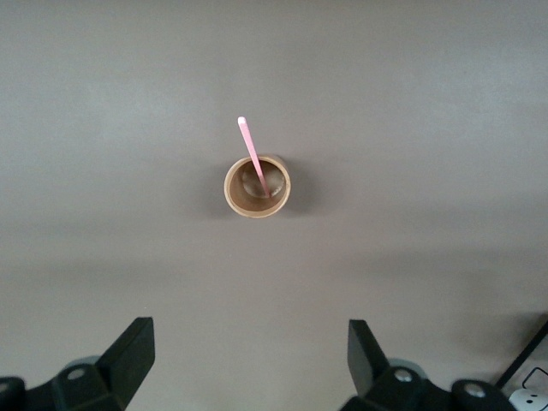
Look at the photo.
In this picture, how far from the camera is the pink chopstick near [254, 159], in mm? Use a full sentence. The estimated depth of the pink chopstick near [254, 159] from the camera is 393 mm.
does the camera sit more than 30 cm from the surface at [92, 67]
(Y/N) Y.
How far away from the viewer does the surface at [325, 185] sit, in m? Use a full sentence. The surface at [325, 185] has a depth from the camera of 0.533 m.
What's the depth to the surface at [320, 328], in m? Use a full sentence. From the lens, the surface at [320, 328] is about 0.584 m away.
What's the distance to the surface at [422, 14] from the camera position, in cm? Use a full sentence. The surface at [422, 14] is at a depth of 47.7 cm.
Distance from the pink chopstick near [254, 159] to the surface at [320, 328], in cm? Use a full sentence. The real-world distance between the surface at [320, 328] and the pink chopstick near [254, 159] is approximately 34.7 cm.
